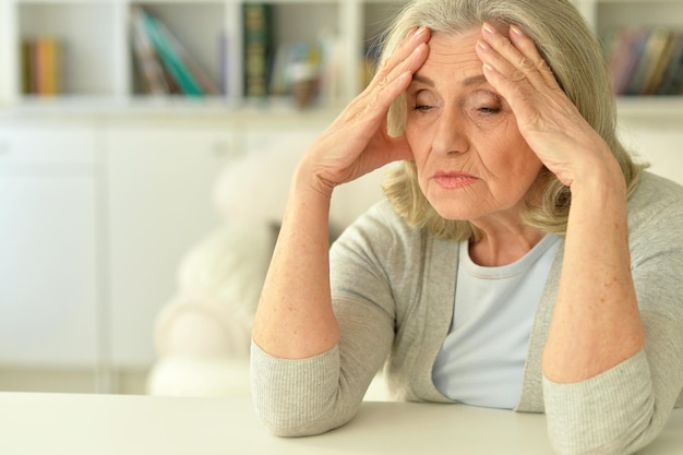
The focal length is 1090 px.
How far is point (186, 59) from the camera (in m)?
4.223
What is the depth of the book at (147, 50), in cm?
417.6
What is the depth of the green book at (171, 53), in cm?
419.5
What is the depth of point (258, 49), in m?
4.137
